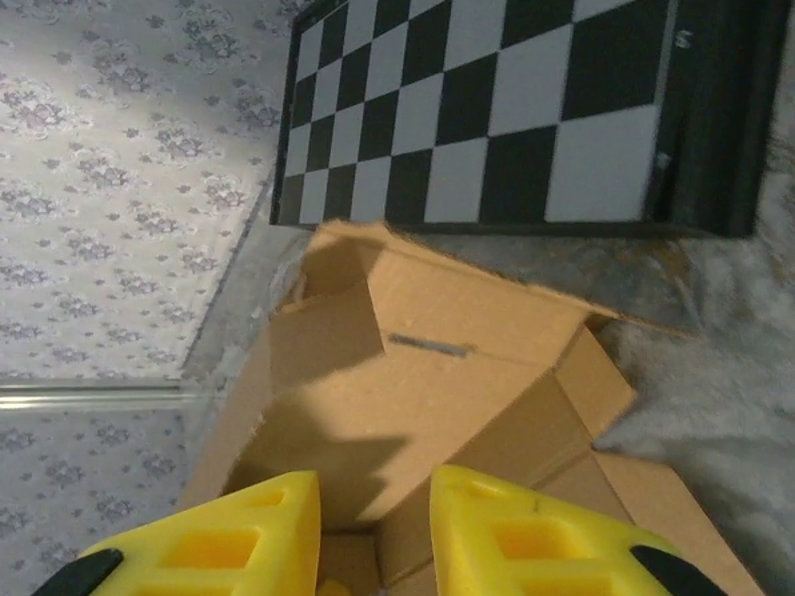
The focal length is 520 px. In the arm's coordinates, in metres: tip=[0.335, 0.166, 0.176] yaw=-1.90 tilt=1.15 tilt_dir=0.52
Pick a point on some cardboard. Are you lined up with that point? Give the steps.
Cardboard: at (404, 360)
Going straight down, the gripper lands at: (781, 447)
Offset right in the picture ~ -0.101 m
Offset up in the picture ~ 0.035 m
Picture right, in the arm's axes = (cos(yaw), sin(yaw)) = (cos(-1.90), sin(-1.90)) = (-0.323, -0.946)
Picture up, in the arm's axes = (-sin(yaw), cos(yaw)) = (0.946, -0.323)
Move = offset right * picture right + offset up * picture up = -0.101 * (-0.323, -0.946) + 0.035 * (0.946, -0.323) = (0.066, 0.084) m
Goal = tip + move = (0.335, 0.166) + (0.066, 0.084) = (0.401, 0.250) m
Distance to move = sqrt(0.066**2 + 0.084**2) = 0.107 m
Lined up (within 0.02 m)? 0.107 >= 0.02, so no
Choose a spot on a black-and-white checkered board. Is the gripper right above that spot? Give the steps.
Black-and-white checkered board: at (458, 100)
Going straight down, the gripper lands at: (781, 447)
Offset right in the picture ~ -0.094 m
Offset up in the picture ~ 0.166 m
Picture right, in the arm's axes = (cos(yaw), sin(yaw)) = (cos(-1.90), sin(-1.90)) = (-0.323, -0.946)
Picture up, in the arm's axes = (-sin(yaw), cos(yaw)) = (0.946, -0.323)
Move = offset right * picture right + offset up * picture up = -0.094 * (-0.323, -0.946) + 0.166 * (0.946, -0.323) = (0.187, 0.035) m
Goal = tip + move = (0.335, 0.166) + (0.187, 0.035) = (0.522, 0.201) m
Distance to move = sqrt(0.187**2 + 0.035**2) = 0.190 m
Lined up (within 0.02 m)? 0.190 >= 0.02, so no
